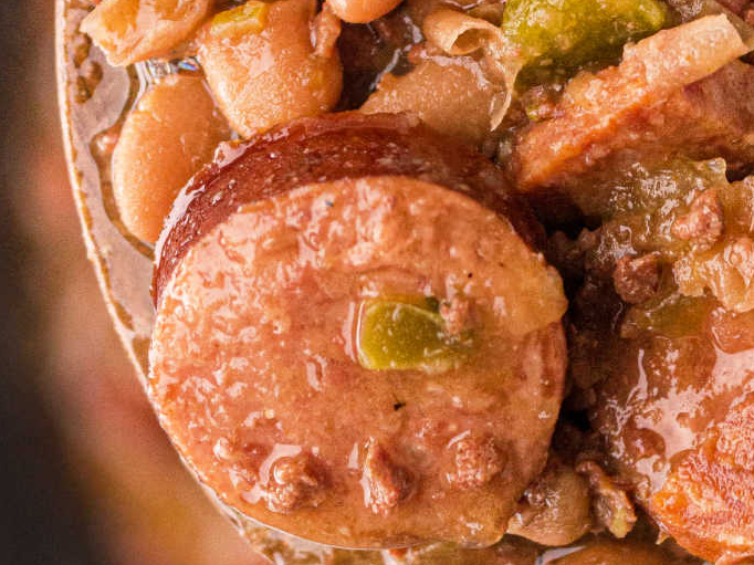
### How far off is the spot at (239, 414) from the browned sausage slice at (360, 336)? Answer in a sentence.
Going straight from the browned sausage slice at (360, 336) to the spot at (239, 414) covers 0.010 m.

### How far is the spot at (634, 241) from the spot at (653, 313)? Answer in a sentence.
The spot at (653, 313) lies at a distance from the spot at (634, 241) of about 0.005 m.

### What's the distance to the browned sausage slice at (360, 336) from the camera position? Answer in a sentence.
The browned sausage slice at (360, 336) sits 0.172 m from the camera.

### Say the depth of the spot at (239, 414). Answer in a sentence.
Relative to the camera, the spot at (239, 414) sits at a depth of 0.174 m.

### Quick one: depth of the spot at (634, 241)? Answer in a sentence.
The spot at (634, 241) lies at roughly 0.178 m from the camera.

### Guess how far the spot at (643, 82) is from the lens. Answer in a sentence.
Seen from the camera, the spot at (643, 82) lies at a depth of 0.171 m.

### Tell me how far into the scene the spot at (653, 313) sits, measured from the camera. Answer in a sentence.
The camera is separated from the spot at (653, 313) by 0.178 m.

